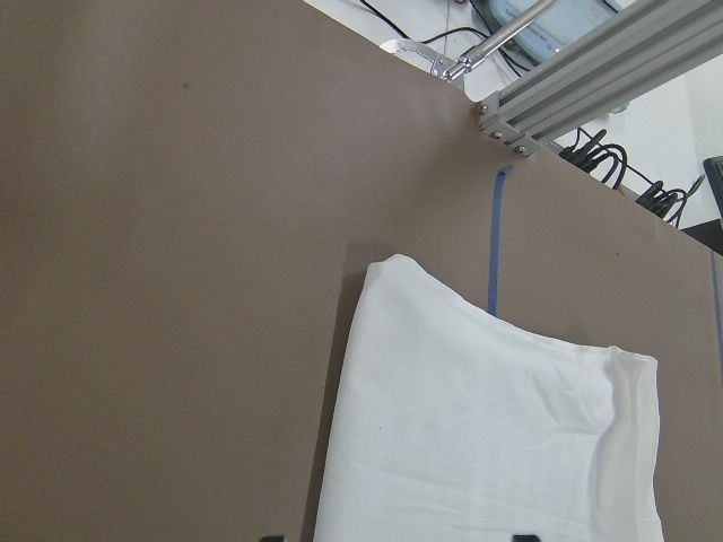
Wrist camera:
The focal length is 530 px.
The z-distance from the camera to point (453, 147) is 45.8 cm.
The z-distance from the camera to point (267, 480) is 30.2 cm.
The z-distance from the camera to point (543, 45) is 72.5 cm.
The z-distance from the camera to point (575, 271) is 51.6 cm.
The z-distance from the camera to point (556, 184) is 53.2 cm.
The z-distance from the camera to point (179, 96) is 32.7 cm.
